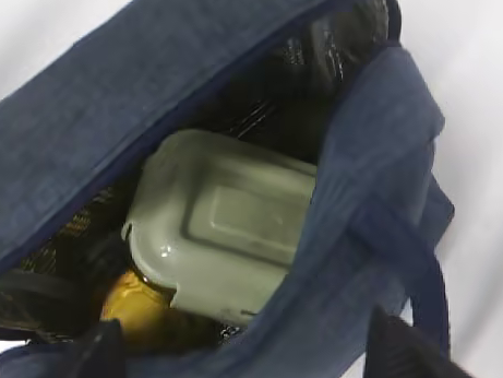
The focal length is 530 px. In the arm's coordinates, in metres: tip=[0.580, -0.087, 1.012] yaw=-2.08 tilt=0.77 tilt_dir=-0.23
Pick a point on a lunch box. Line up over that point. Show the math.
Lunch box: at (226, 225)
Where the gripper would land: (297, 371)
Offset right in the image ≈ -0.041 m
Offset up in the image ≈ 0.076 m
Image right, in the arm's axes = (cos(yaw), sin(yaw)) = (cos(-2.08), sin(-2.08)) = (-0.487, -0.873)
Image up, in the arm's axes = (-sin(yaw), cos(yaw)) = (0.873, -0.487)
Move = offset right · image right + offset up · image up = -0.041 · (-0.487, -0.873) + 0.076 · (0.873, -0.487) = (0.086, -0.001) m
Target = tip + move = (0.580, -0.087) + (0.086, -0.001) = (0.666, -0.088) m
Distance to move = √(0.086² + (-0.001)²) = 0.086 m
Lined up before moving (within 0.02 m)? 0.086 ≥ 0.02, so no
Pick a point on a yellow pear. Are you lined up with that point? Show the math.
Yellow pear: at (133, 306)
Where the gripper would land: (297, 371)
Offset right in the image ≈ -0.085 m
Offset up in the image ≈ 0.035 m
Image right, in the arm's axes = (cos(yaw), sin(yaw)) = (cos(-2.08), sin(-2.08)) = (-0.487, -0.873)
Image up, in the arm's axes = (-sin(yaw), cos(yaw)) = (0.873, -0.487)
Move = offset right · image right + offset up · image up = -0.085 · (-0.487, -0.873) + 0.035 · (0.873, -0.487) = (0.072, 0.057) m
Target = tip + move = (0.580, -0.087) + (0.072, 0.057) = (0.652, -0.030) m
Distance to move = √(0.072² + 0.057²) = 0.092 m
Lined up (within 0.02 m)? 0.092 ≥ 0.02, so no
